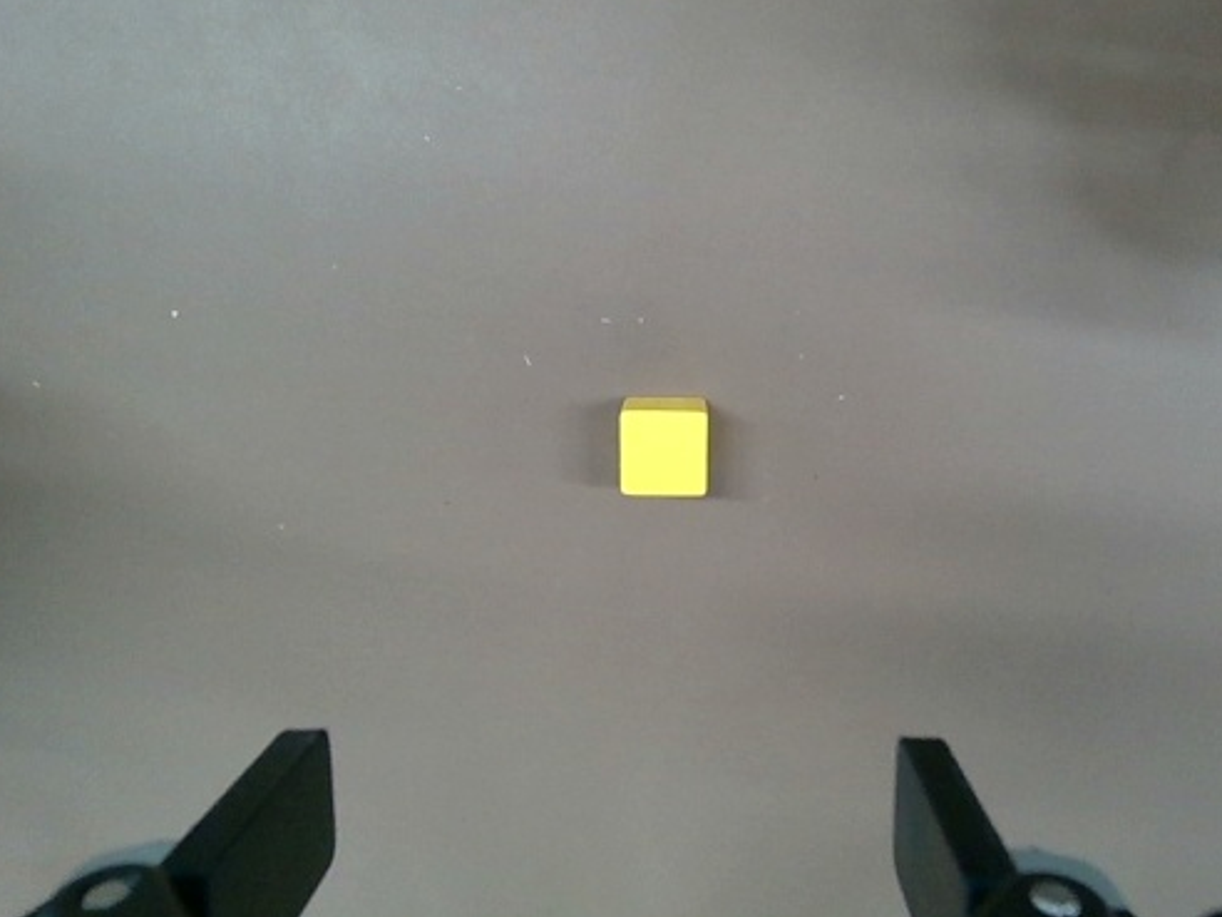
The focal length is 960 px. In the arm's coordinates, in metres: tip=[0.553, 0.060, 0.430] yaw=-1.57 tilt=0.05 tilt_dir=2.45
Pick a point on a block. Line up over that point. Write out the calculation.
Block: pixel (661, 446)
Where the gripper would land: (681, 412)
Error right in the image ≈ -0.011 m
Error up in the image ≈ -0.018 m
Image right, in the arm's axes = (cos(yaw), sin(yaw)) = (cos(-1.57), sin(-1.57)) = (0.001, -1.000)
Image up, in the arm's axes = (-sin(yaw), cos(yaw)) = (1.000, 0.001)
Move = error right · image right + error up · image up = -0.011 · (0.001, -1.000) + (-0.018) · (1.000, 0.001) = (-0.018, 0.011) m
Goal = tip + move = (0.553, 0.060) + (-0.018, 0.011) = (0.535, 0.071) m
Distance to move = √((-0.018)² + 0.011²) = 0.021 m
Lined up before the move (within 0.02 m)? 0.021 ≥ 0.02, so no
